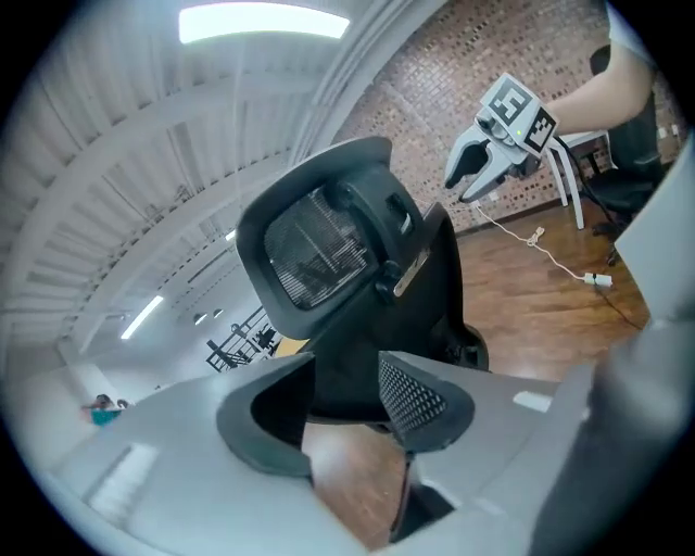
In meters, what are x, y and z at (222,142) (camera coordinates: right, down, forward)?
(-1.638, -1.710, 1.462)

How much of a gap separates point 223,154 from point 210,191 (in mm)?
633

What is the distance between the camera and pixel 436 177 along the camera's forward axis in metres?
1.835

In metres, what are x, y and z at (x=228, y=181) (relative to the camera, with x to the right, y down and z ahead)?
(-1.951, -1.508, 2.117)

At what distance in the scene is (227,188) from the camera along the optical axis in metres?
2.108

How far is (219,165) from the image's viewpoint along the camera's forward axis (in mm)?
1777

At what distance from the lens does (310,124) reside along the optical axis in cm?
188.7

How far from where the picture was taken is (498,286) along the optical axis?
1156 millimetres

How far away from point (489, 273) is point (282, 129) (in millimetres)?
3507

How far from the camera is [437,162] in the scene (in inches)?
66.48

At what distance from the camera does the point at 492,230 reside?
5.537 ft

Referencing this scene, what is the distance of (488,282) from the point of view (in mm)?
1279

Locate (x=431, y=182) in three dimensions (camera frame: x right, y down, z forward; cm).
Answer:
(113.1, -124.1, 192.3)

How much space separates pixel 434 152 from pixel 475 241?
1.256m

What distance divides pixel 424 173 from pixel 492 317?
1.919 m

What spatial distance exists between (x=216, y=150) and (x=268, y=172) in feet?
3.463

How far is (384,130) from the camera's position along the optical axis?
1.771 metres
